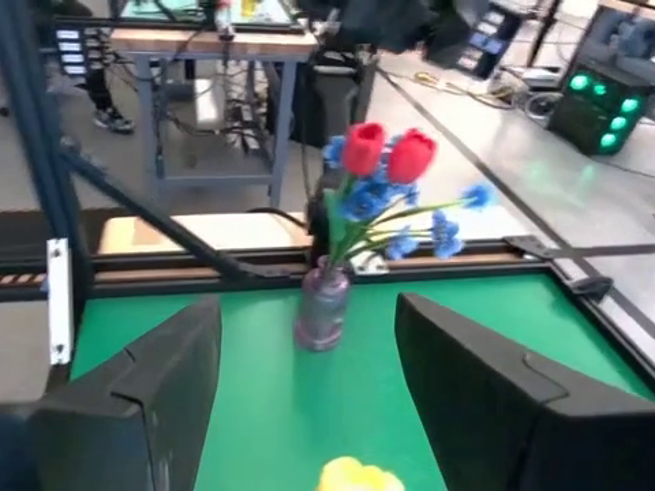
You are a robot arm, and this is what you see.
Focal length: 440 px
[INFO] the red tulip seen at (411, 156)_width: 4.1 centimetres
[INFO] the red tulip seen at (411, 156) distance to camera: 33.7 centimetres
